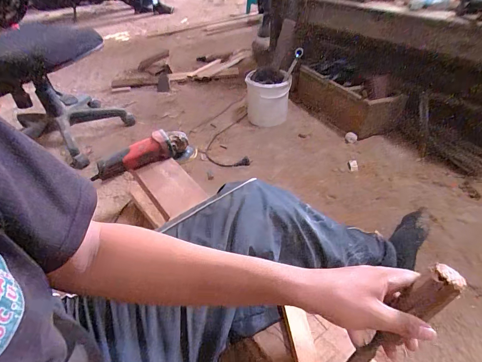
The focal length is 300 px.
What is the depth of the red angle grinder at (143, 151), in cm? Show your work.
Edge pixels: (91, 178), (195, 152)
Real size ≈ 31.4 cm
Apparent size = √((195 − 91)² + (178 − 152)²) = 107 px
Distance = focal length × real size ÷ apparent size = 300 × 31.4 ÷ 107 = 88.0 cm
